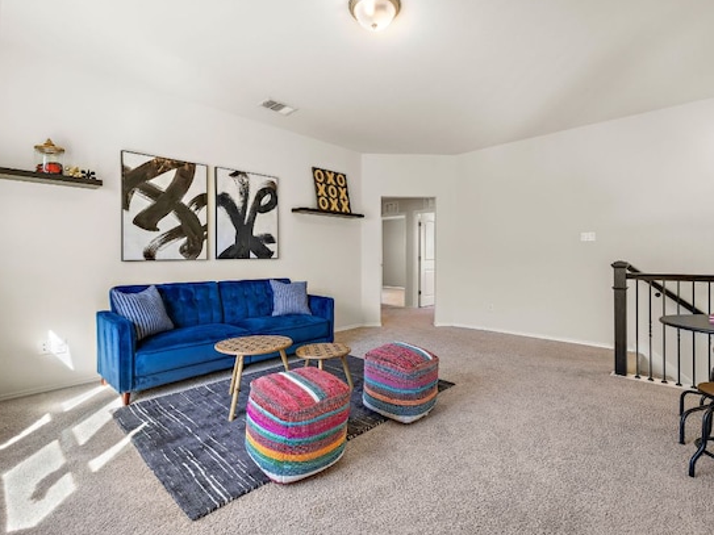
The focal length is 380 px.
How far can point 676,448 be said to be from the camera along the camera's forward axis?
2063 millimetres

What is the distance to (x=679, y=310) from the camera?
359 cm

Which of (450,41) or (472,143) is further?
(472,143)

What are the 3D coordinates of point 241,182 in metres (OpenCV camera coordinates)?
(-1.33, -0.99, 4.43)

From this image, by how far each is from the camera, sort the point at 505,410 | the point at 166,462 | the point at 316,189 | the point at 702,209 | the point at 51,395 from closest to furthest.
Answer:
the point at 166,462, the point at 505,410, the point at 51,395, the point at 702,209, the point at 316,189

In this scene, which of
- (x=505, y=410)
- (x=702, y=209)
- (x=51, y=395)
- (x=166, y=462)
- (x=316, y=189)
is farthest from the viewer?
(x=316, y=189)

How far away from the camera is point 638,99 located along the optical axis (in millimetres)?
3694

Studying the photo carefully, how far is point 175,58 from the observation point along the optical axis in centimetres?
314

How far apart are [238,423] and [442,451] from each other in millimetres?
1316

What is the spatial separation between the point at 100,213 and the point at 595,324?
214 inches

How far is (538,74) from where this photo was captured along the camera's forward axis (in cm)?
323

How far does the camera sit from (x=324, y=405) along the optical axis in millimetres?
1903

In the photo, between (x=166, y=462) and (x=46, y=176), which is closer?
(x=166, y=462)

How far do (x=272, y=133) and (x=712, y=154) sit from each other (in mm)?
4874

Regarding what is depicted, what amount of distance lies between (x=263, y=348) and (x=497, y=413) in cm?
173

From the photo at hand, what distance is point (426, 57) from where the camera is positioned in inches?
118

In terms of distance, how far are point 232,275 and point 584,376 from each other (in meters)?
3.78

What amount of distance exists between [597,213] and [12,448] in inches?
223

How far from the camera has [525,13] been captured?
242cm

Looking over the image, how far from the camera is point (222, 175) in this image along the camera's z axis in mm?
4268

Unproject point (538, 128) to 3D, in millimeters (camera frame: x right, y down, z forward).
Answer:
(2298, -1759, 4600)

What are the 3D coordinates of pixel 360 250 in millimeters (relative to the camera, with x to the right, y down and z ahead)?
(77, -268, 5858)

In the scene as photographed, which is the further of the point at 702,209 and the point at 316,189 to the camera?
the point at 316,189
